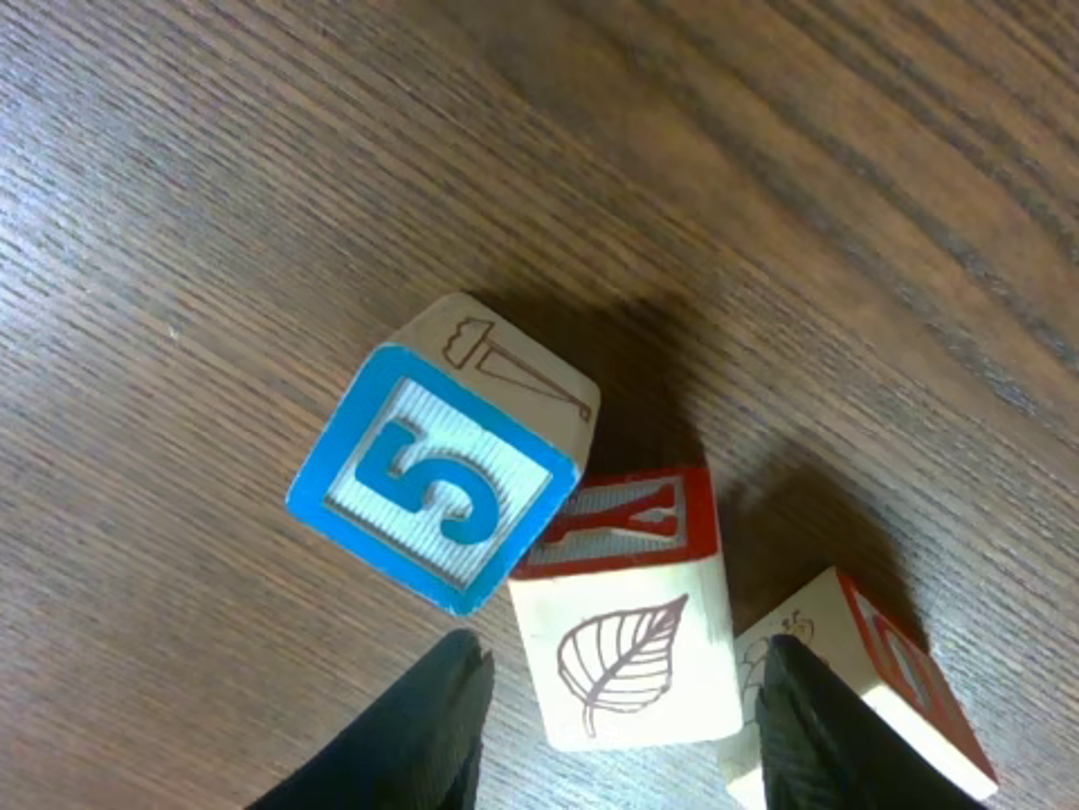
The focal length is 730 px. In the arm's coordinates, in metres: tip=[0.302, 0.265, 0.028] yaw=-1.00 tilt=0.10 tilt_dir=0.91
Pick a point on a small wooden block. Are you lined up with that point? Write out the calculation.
Small wooden block: at (617, 583)
Going straight down, the gripper lands at: (619, 637)
Offset right in the picture ≈ 0.000 m
Offset up in the picture ≈ 0.009 m
Picture right, in the arm's axes = (cos(yaw), sin(yaw)) = (cos(-1.00), sin(-1.00)) = (0.540, -0.841)
Picture up, in the arm's axes = (-sin(yaw), cos(yaw)) = (0.841, 0.540)
Move = offset right × picture right + offset up × picture up = 0.000 × (0.540, -0.841) + 0.009 × (0.841, 0.540) = (0.008, 0.005) m
New position = tip + move = (0.302, 0.265) + (0.008, 0.005) = (0.310, 0.270) m
Distance to move = √(0.008² + 0.005²) = 0.009 m
Lined up (within 0.02 m)? 0.009 < 0.02, so yes
